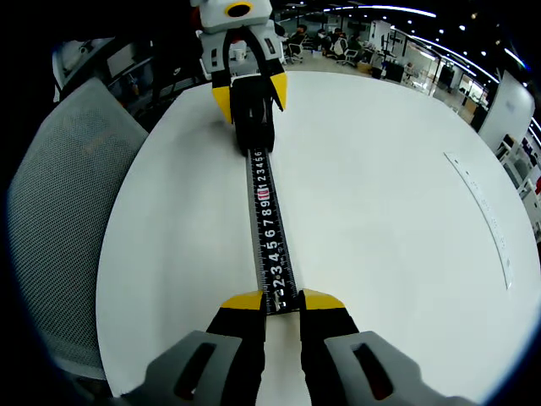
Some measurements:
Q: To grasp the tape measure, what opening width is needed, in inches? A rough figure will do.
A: 1
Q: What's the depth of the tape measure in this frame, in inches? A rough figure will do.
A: 5
